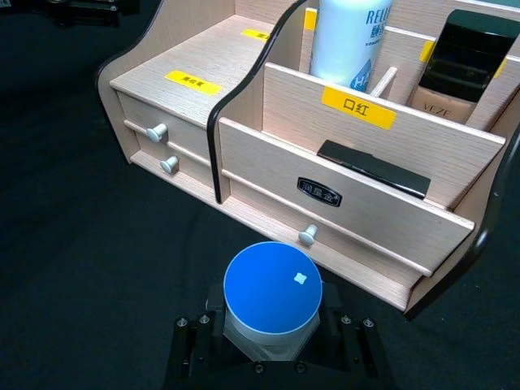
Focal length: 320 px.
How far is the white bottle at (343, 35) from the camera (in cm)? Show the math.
Actual size ≈ 4.1 cm
Edges: (316, 28), (378, 46)
Apparent size = √((378 - 316)² + (46 - 28)²) = 65 px
Distance from the camera = focal length × actual size / apparent size = 320 × 4.1 / 65 = 20.2 cm
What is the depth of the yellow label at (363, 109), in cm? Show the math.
Actual size ≈ 5.0 cm
Edges: (322, 93), (393, 122)
Apparent size = √((393 - 322)² + (122 - 93)²) = 77 px
Distance from the camera = focal length × actual size / apparent size = 320 × 5.0 / 77 = 20.8 cm
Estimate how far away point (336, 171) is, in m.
0.181
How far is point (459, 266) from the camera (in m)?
0.156
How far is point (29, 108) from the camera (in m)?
0.366
